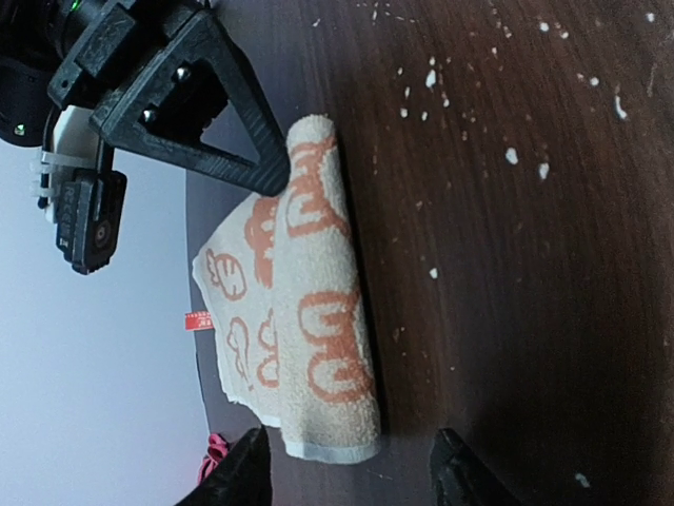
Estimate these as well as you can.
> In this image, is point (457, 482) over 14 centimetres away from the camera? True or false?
false
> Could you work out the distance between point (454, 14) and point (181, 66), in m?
0.100
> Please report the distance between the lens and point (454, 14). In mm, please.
88
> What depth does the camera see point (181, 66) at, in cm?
11.2
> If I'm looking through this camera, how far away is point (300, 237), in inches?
5.0
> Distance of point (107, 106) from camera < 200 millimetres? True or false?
true
